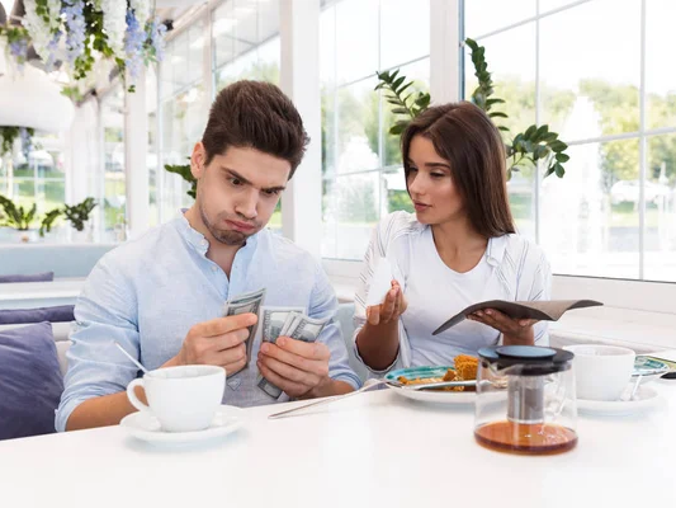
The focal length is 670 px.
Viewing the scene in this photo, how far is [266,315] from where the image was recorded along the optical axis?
1.23 meters

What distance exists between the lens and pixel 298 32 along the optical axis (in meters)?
3.93

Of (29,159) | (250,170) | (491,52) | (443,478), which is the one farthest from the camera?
(29,159)

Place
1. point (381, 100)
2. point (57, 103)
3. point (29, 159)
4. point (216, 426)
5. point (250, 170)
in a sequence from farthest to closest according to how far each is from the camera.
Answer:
point (29, 159), point (57, 103), point (381, 100), point (250, 170), point (216, 426)

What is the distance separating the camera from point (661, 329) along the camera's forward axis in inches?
80.3

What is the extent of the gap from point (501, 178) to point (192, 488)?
148 centimetres

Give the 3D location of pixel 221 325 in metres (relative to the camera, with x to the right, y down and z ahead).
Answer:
(-0.20, 0.12, 1.13)

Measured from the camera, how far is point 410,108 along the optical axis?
104 inches

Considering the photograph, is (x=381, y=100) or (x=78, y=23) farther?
(x=381, y=100)

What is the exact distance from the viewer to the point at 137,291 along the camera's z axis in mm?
1498

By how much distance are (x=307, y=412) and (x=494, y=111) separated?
2113 millimetres

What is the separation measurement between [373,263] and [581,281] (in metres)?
0.86

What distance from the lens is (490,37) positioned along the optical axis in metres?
2.83

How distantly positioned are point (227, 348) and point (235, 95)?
687mm

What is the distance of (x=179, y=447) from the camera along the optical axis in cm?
89

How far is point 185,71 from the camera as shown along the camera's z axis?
21.3ft

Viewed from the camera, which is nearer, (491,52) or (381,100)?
(491,52)

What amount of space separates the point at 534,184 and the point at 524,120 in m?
0.27

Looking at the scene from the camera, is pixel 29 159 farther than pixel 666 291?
Yes

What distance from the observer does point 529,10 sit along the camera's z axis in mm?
2643

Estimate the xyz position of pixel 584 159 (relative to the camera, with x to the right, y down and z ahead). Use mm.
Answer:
(899, -345, 2436)

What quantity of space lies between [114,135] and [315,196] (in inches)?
339

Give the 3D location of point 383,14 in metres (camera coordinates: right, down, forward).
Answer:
(0.25, -1.29, 3.64)
